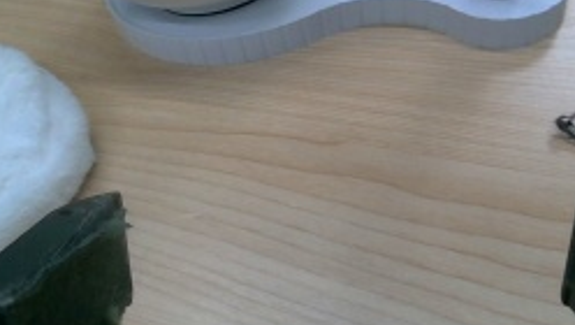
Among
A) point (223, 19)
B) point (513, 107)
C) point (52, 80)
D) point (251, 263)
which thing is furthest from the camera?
point (223, 19)

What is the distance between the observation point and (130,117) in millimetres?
241

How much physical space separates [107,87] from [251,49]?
0.076m

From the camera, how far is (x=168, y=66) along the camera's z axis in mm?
262

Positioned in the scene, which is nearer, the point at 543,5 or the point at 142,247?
the point at 142,247

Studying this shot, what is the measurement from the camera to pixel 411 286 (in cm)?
15.9

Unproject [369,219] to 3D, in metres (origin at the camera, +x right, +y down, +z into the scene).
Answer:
(0.030, 0.021, 0.179)

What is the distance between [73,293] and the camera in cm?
7.4

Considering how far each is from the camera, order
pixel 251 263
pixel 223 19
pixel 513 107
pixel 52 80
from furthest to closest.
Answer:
pixel 223 19
pixel 52 80
pixel 513 107
pixel 251 263

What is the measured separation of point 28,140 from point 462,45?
18.9 cm

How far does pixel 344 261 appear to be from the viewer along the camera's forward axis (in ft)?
0.558

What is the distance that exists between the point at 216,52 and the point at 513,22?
0.136m

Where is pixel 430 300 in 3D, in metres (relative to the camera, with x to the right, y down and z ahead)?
(0.045, 0.043, 0.155)

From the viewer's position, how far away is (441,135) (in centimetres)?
19.8

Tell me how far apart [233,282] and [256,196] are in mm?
37

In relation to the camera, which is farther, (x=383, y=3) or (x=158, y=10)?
(x=158, y=10)

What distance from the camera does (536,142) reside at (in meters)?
0.187

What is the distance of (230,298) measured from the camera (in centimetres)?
16.9

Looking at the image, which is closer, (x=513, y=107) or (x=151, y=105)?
(x=513, y=107)

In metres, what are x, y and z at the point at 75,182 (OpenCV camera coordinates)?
(-0.085, 0.008, 0.205)

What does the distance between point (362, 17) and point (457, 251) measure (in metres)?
0.134

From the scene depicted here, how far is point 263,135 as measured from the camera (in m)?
0.217

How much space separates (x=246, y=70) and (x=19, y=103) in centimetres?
10.0
